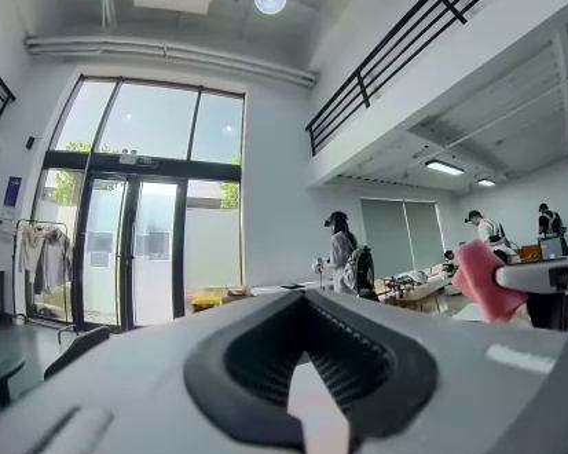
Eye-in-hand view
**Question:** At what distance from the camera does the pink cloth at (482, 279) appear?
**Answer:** Close to 0.6ft.

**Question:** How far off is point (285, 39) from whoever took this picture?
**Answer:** About 11.0ft from the camera.

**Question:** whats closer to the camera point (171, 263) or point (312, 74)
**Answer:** Closer: point (171, 263)

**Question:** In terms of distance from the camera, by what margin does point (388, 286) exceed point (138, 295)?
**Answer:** 3.6ft farther.

